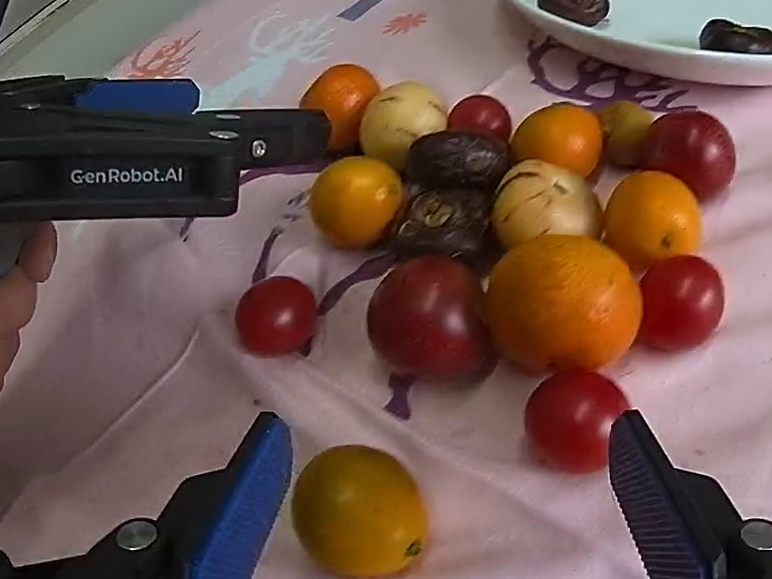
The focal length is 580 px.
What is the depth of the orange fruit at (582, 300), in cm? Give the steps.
Physical size ≈ 4.6 cm
Edges: (484, 304), (640, 299)
Size in the image = √((640 − 484)² + (304 − 299)²) = 156 px
Depth = focal length × physical size ÷ size in the image = 580 × 4.6 ÷ 156 = 17.1 cm
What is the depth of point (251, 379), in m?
0.202
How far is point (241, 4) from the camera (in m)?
0.465
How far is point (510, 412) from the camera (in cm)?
17.9
